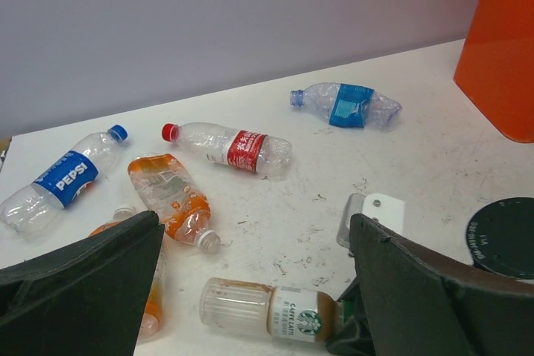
> Which of the blue cap at (116,131) or the bottle at (27,211) would a right-to-left scan of the image pass over first?
the blue cap
> Suppose the blue cap at (116,131) stays put and the bottle at (27,211) is blown away from it. Would the bottle at (27,211) drift to the right in the photo?
no
